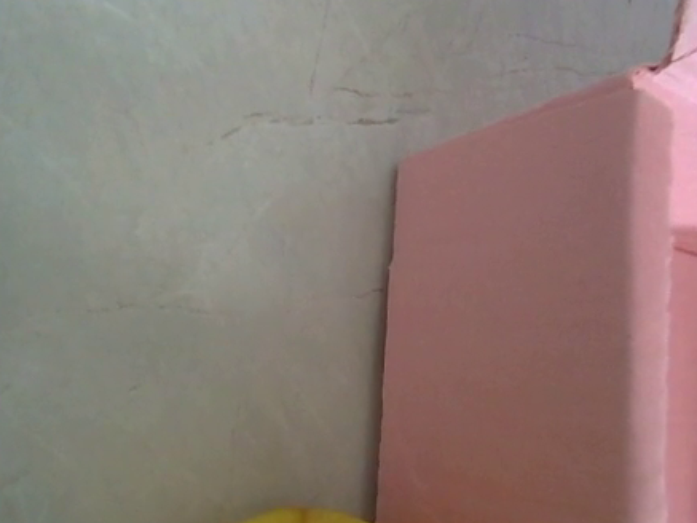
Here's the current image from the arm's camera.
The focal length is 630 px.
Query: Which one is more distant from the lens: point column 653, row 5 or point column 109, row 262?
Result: point column 653, row 5
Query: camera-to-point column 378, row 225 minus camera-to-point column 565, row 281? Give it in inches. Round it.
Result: ~1 inch
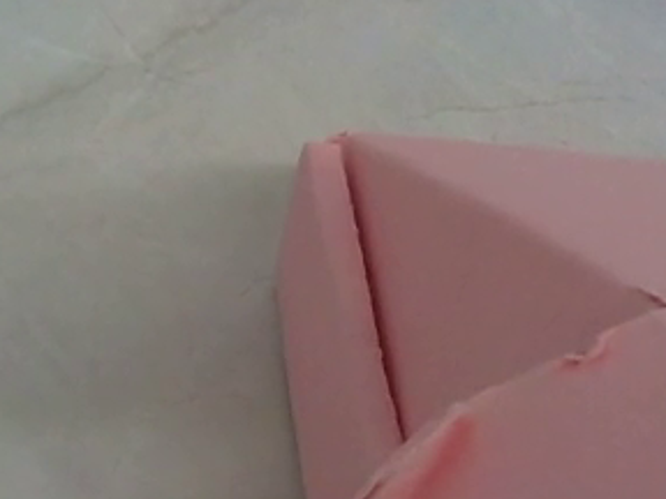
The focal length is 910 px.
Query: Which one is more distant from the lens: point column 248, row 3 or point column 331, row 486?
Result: point column 248, row 3
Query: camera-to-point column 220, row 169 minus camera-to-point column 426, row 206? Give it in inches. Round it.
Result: ~3 inches
